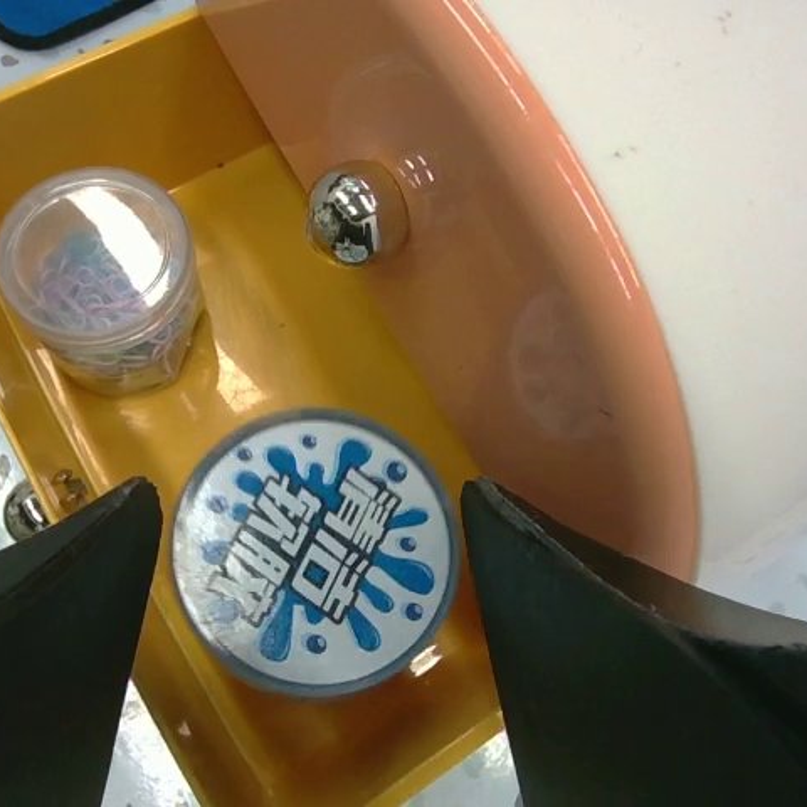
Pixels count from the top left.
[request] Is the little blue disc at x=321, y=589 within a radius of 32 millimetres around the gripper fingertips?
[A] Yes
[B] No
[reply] A
